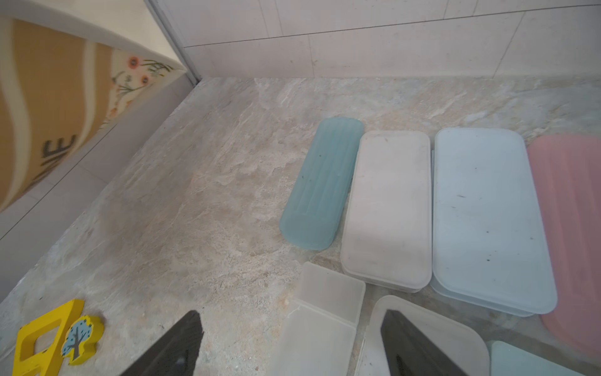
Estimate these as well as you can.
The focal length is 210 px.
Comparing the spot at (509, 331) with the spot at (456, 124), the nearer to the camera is the spot at (509, 331).
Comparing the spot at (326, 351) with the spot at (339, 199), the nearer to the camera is the spot at (326, 351).
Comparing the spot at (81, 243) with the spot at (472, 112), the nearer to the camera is the spot at (472, 112).
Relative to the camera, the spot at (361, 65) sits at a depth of 41.8 centimeters.
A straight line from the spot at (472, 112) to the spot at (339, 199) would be 24.2 centimeters long.
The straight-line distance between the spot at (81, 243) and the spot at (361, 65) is 64.9 centimeters.
